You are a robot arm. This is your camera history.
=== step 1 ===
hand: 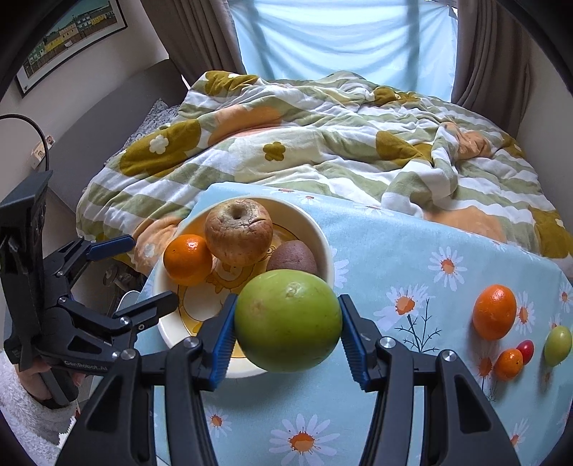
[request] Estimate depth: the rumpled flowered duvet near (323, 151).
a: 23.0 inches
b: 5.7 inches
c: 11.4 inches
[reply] a
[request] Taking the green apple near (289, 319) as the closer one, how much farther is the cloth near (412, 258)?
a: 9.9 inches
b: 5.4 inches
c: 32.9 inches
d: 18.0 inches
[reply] b
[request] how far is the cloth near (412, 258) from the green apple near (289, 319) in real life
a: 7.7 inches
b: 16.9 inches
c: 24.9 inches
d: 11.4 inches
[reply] a
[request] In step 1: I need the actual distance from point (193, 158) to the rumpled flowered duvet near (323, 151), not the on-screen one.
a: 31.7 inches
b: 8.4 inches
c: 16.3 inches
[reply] c
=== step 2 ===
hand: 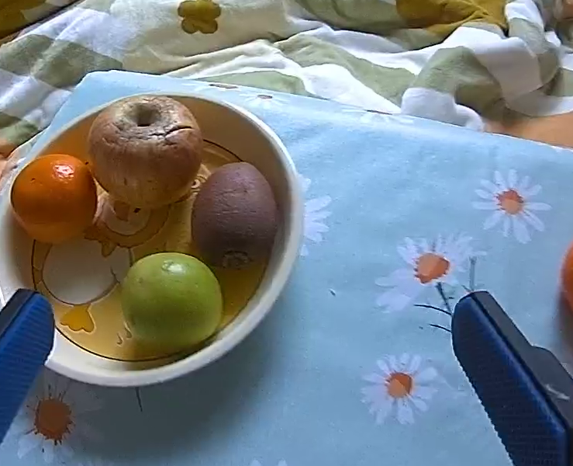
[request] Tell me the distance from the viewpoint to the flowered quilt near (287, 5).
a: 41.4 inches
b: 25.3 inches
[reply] b
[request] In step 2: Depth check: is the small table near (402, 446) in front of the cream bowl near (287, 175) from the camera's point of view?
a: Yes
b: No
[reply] a
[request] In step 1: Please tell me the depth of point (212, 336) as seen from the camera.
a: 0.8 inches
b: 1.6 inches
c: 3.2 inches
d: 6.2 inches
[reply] c
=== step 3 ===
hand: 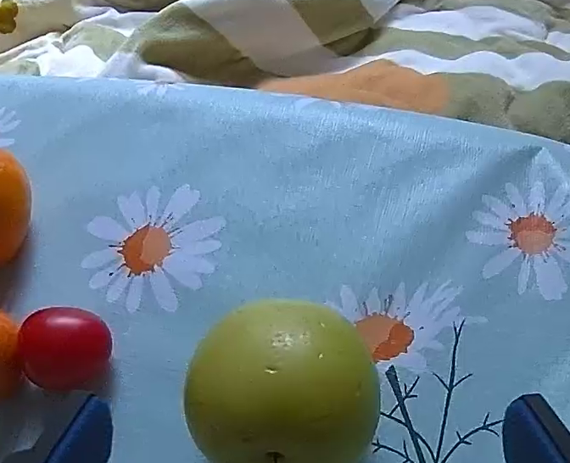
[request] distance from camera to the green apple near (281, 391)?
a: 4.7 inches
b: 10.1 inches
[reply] a
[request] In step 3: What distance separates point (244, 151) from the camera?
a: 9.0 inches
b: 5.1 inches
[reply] a
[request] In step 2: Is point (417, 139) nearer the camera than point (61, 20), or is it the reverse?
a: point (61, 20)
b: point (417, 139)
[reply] b
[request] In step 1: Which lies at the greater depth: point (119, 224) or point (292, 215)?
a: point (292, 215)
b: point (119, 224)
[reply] b
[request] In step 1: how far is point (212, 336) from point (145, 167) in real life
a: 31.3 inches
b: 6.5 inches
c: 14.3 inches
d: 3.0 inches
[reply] a
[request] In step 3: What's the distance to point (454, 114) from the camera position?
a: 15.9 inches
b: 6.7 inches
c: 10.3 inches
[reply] a
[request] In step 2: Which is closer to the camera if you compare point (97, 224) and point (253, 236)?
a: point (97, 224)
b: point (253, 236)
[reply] b
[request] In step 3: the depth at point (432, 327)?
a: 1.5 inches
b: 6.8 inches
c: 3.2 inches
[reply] b
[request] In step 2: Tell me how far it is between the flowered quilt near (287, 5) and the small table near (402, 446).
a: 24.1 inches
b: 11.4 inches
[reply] a
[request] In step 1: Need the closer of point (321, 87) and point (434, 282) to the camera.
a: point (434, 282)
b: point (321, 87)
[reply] a
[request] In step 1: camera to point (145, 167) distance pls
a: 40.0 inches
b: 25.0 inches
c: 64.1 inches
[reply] b
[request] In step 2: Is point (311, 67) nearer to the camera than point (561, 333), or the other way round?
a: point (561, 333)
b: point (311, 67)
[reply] a
